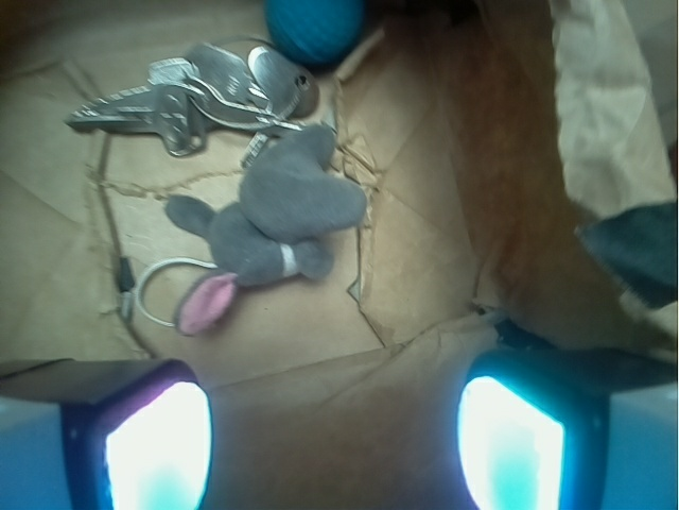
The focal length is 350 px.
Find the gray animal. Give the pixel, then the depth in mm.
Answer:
[281, 219], 128 mm

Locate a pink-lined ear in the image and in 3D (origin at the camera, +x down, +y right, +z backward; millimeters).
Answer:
[206, 304], at (17, -45, -134)

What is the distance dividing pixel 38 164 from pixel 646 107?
19.7 centimetres

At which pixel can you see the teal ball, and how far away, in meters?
(312, 28), 0.135 meters

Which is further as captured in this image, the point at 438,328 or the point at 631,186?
the point at 438,328

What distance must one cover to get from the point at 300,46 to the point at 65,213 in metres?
0.117

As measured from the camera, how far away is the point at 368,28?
15.1cm

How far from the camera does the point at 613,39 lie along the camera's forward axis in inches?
2.48

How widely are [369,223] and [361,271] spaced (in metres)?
0.022

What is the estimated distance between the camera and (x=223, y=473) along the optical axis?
0.475 feet

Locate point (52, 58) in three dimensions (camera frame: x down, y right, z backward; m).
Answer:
(-0.084, -0.113, -0.132)

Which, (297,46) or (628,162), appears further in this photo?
(297,46)

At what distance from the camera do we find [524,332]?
14.0 cm

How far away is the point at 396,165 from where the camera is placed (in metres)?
0.163

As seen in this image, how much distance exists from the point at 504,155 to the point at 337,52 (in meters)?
0.087

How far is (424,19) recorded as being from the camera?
15.7 cm

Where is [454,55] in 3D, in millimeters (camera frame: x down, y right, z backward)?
(-93, 60, -155)

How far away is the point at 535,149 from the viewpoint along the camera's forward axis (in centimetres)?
14.2

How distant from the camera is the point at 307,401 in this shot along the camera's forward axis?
0.152 metres
